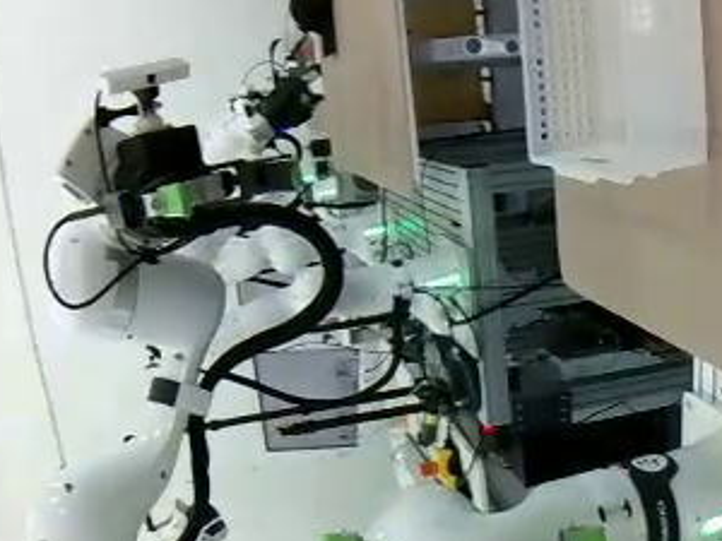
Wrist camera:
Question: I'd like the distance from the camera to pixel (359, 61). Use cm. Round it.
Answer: Its depth is about 212 centimeters.

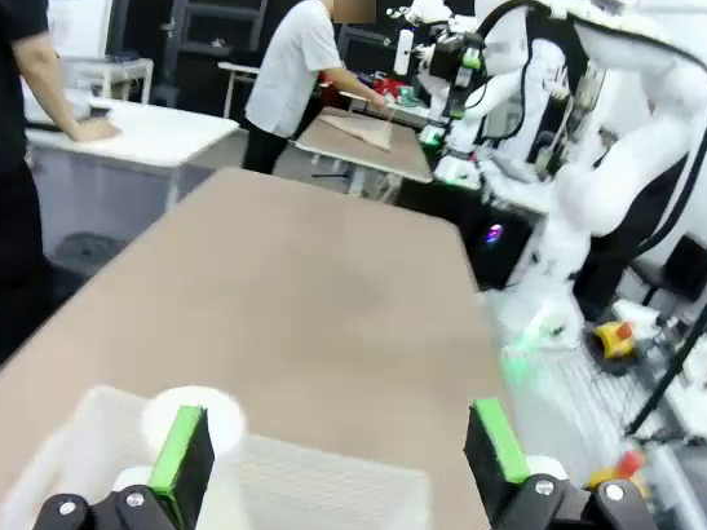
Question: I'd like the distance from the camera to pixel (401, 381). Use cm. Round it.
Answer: Its depth is about 57 centimeters.

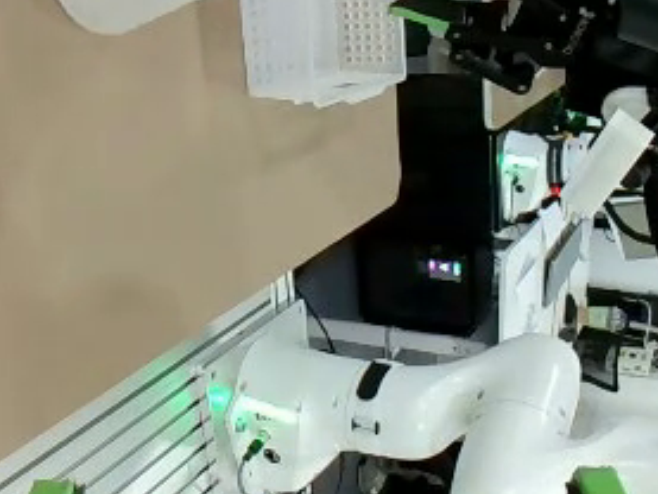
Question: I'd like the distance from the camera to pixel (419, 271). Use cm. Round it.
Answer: Its depth is about 289 centimeters.

